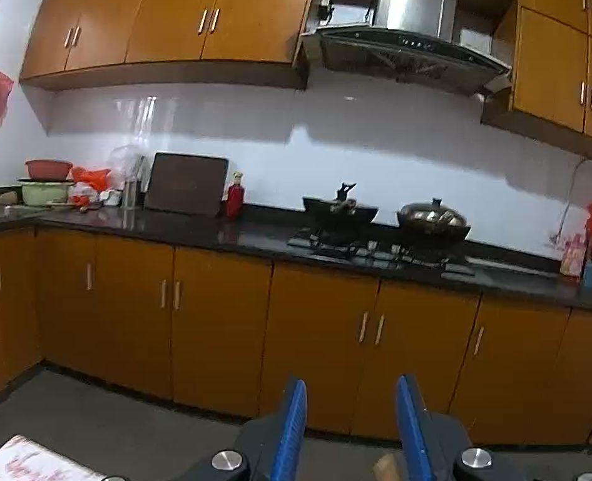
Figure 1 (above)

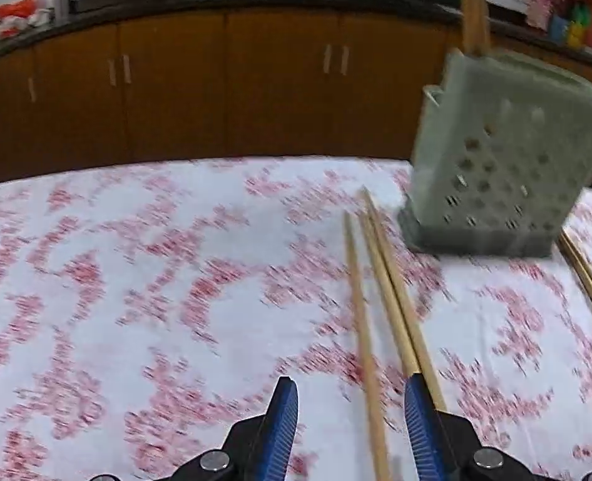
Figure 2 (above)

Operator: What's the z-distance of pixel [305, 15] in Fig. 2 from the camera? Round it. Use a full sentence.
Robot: Pixel [305, 15] in Fig. 2 lies at roughly 4 ft from the camera.
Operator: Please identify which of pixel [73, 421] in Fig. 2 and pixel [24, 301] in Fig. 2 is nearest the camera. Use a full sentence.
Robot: Between pixel [73, 421] in Fig. 2 and pixel [24, 301] in Fig. 2, the one more in the foreground is pixel [73, 421] in Fig. 2.
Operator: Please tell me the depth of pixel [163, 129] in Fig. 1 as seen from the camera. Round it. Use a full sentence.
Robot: Relative to the camera, pixel [163, 129] in Fig. 1 sits at a depth of 6 ft.
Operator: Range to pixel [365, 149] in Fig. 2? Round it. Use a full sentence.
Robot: The depth of pixel [365, 149] in Fig. 2 is 5 ft.
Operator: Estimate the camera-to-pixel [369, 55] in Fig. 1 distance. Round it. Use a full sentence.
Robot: Pixel [369, 55] in Fig. 1 appears at a camera distance of 5 ft.
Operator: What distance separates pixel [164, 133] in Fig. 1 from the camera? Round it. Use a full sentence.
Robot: From the lens, pixel [164, 133] in Fig. 1 is about 6 ft away.
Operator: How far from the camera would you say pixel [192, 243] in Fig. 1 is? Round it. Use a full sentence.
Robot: Pixel [192, 243] in Fig. 1 sits 5 ft from the camera.
